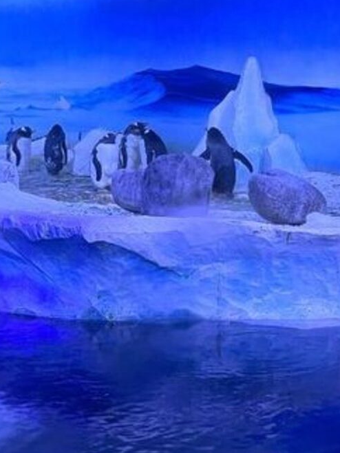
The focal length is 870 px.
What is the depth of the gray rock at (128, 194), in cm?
564.1
